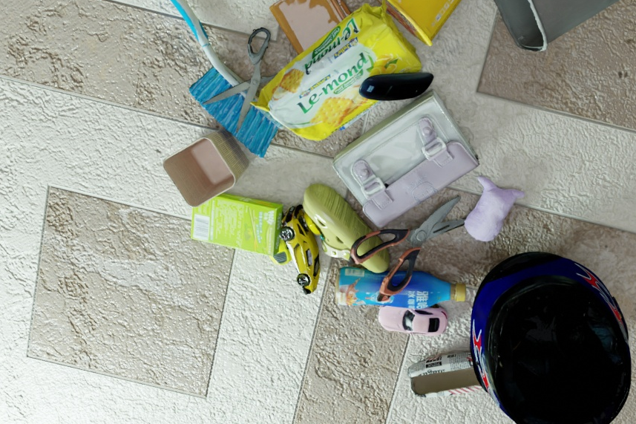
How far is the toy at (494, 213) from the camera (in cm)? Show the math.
Opposite edges: (500, 187), (480, 241)
Physical size parallel to the image plane ≈ 9.6 cm
Size in the image = √((500 − 480)² + (241 − 187)²) = 58 px
Focal length ≈ 680 px
Distance = focal length × physical size ÷ size in the image = 680 × 9.6 ÷ 58 = 112.6 cm
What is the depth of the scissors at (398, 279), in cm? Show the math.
Opposite edges: (335, 291), (467, 291)
Physical size parallel to the image plane ≈ 21.5 cm
Size in the image = 467 − 335 = 132 px
Distance = focal length × physical size ÷ size in the image = 680 × 21.5 ÷ 132 = 110.8 cm
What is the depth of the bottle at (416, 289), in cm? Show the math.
Opposite edges: (338, 285), (466, 292)
Physical size parallel to the image plane ≈ 21.8 cm
Size in the image = √((466 − 338)² + (292 − 285)²) = 128 px
Distance = focal length × physical size ÷ size in the image = 680 × 21.8 ÷ 128 = 115.8 cm
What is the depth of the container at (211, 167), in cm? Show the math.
Opposite edges: (177, 188), (243, 148)
Physical size parallel to the image plane ≈ 12.3 cm
Size in the image = √((243 − 177)² + (188 − 148)²) = 77 px
Distance = focal length × physical size ÷ size in the image = 680 × 12.3 ÷ 77 = 108.6 cm
